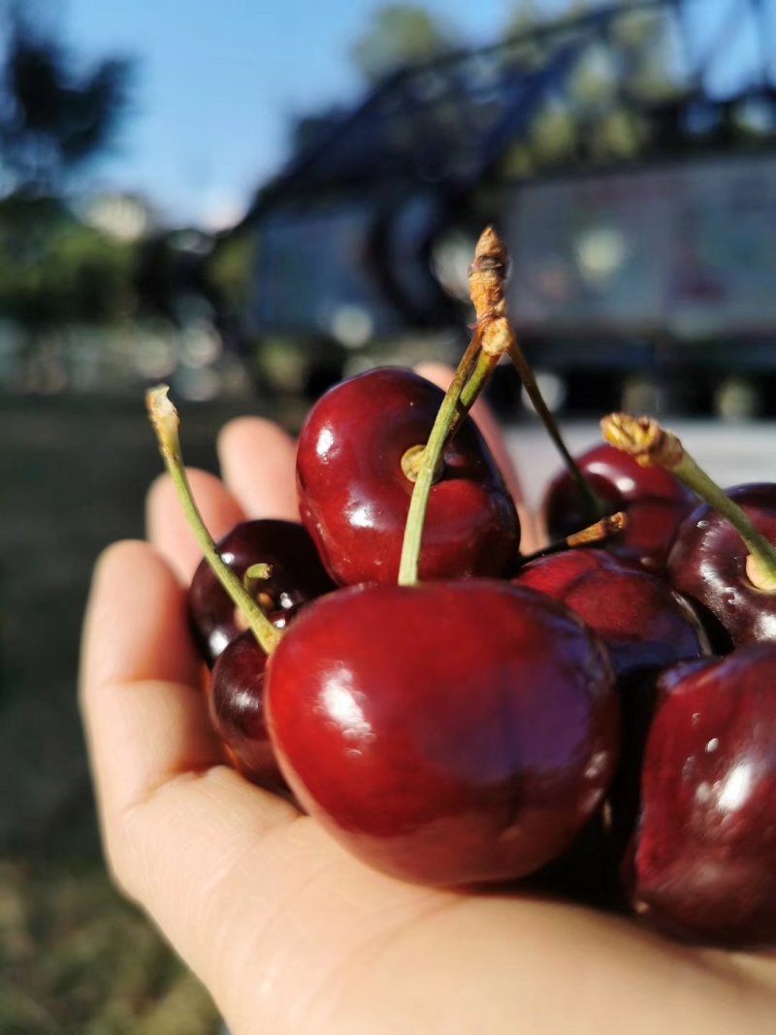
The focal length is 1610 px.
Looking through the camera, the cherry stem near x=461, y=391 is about 135 millimetres away.
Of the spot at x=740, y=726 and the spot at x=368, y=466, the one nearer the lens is the spot at x=740, y=726.
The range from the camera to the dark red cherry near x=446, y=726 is 117 millimetres.
